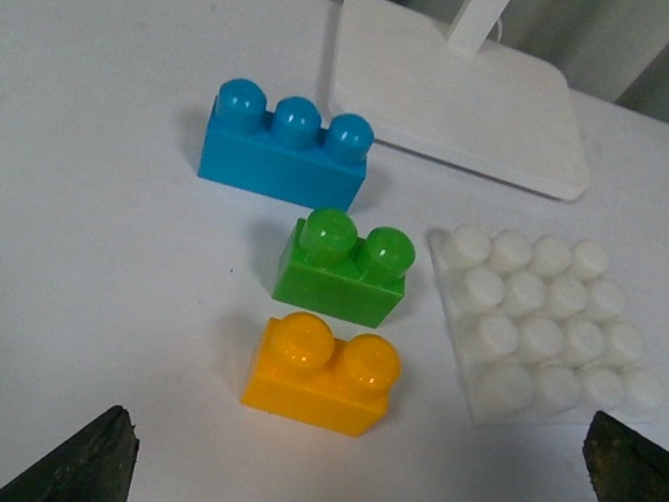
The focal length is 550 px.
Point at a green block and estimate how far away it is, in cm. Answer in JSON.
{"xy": [342, 275], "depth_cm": 28.0}
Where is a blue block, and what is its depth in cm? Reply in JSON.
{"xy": [278, 154], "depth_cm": 31.1}
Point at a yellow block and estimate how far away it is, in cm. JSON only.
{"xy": [311, 377], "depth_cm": 24.1}
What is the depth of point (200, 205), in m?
0.325
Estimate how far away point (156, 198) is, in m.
0.319
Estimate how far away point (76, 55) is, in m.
0.357
